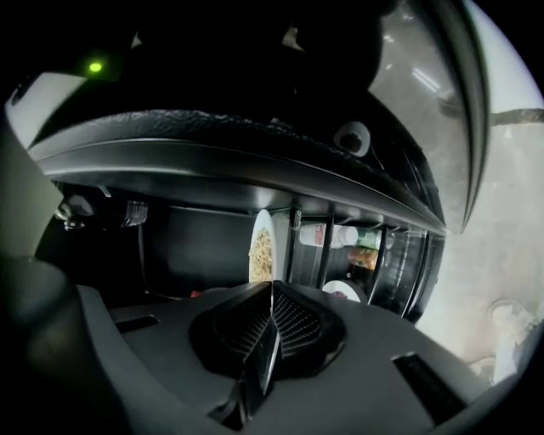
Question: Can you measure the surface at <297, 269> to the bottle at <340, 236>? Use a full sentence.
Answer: Between the surface at <297, 269> and the bottle at <340, 236>, the distance is 205 mm.

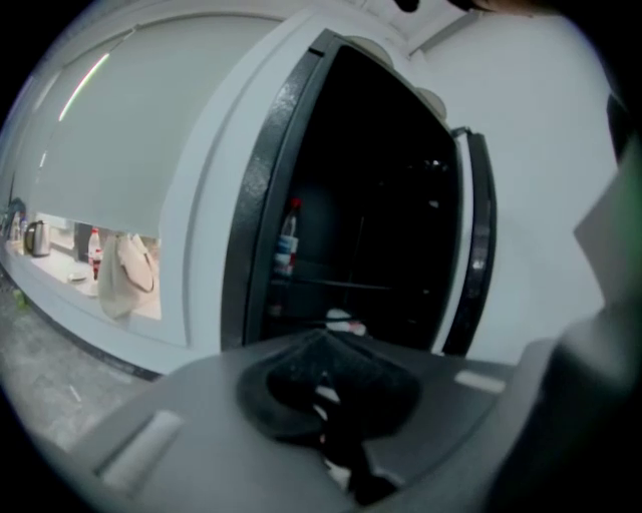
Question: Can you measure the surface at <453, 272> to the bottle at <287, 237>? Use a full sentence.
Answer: Between the surface at <453, 272> and the bottle at <287, 237>, the distance is 366 mm.

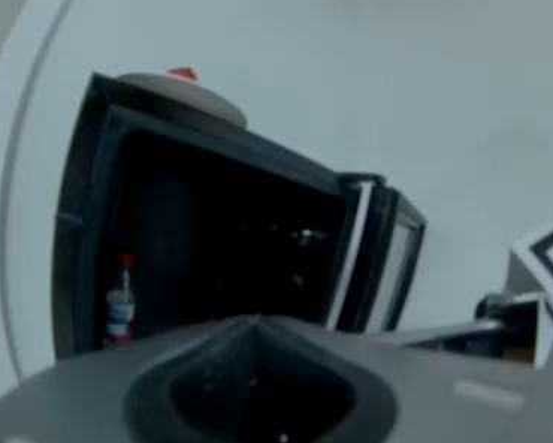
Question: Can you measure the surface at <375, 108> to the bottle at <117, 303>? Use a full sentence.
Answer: Between the surface at <375, 108> and the bottle at <117, 303>, the distance is 959 mm.

